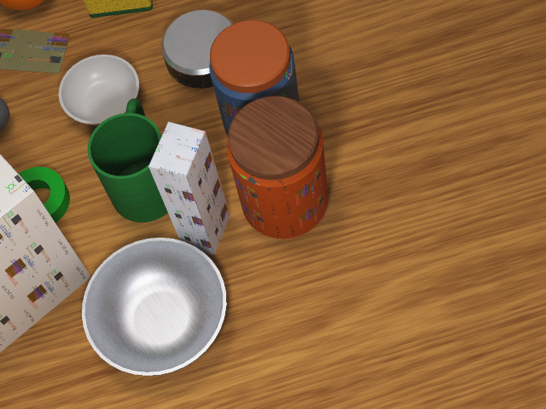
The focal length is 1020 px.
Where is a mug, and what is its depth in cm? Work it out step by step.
Pixel: (126, 156)
Edges: (110, 117), (160, 217)
Size in pixels = sqrt((160 - 110)**2 + (217 - 117)**2) = 112 px
Physical size ~ 11.6 cm
Depth = focal length * physical size / size in pixels = 1020 * 11.6 / 112 = 105.6 cm
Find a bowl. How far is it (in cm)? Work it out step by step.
Pixel: (98, 89)
Edges: (61, 104), (136, 72)
Size in pixels = sqrt((136 - 61)**2 + (104 - 72)**2) = 82 px
Physical size ~ 8.6 cm
Depth = focal length * physical size / size in pixels = 1020 * 8.6 / 82 = 107.0 cm
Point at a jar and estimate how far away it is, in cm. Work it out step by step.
Pixel: (251, 66)
Edges: (212, 83), (294, 62)
Size in pixels = sqrt((294 - 212)**2 + (83 - 62)**2) = 85 px
Physical size ~ 8.1 cm
Depth = focal length * physical size / size in pixels = 1020 * 8.1 / 85 = 97.2 cm
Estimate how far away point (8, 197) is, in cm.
84.1
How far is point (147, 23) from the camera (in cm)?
114.5
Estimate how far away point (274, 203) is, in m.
0.935
